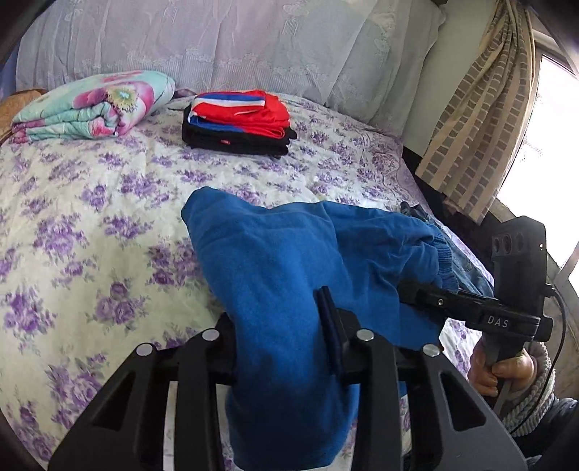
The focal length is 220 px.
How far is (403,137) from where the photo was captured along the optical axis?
3.027 feet

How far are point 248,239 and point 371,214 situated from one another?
11.8 cm

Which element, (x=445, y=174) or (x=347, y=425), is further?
(x=445, y=174)

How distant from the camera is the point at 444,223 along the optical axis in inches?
30.96

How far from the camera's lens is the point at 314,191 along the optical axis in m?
0.46

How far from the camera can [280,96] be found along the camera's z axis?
69.0 centimetres

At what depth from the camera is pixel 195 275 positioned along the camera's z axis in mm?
199

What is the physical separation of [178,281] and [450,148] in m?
0.89

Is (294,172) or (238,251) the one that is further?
(294,172)

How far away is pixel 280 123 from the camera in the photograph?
0.47 m

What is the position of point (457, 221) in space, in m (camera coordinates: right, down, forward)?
(0.714, -0.069, 0.733)

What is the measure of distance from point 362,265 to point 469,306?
100mm

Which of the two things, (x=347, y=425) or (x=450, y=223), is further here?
(x=450, y=223)

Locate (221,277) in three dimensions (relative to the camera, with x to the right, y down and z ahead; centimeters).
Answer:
(-3.0, 1.7, 9.6)

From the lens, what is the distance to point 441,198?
0.76 meters

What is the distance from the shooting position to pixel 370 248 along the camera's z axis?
0.533 feet

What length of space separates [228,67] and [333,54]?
39.9 centimetres

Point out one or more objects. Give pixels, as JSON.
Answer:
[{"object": "bed", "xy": [72, 225]}]
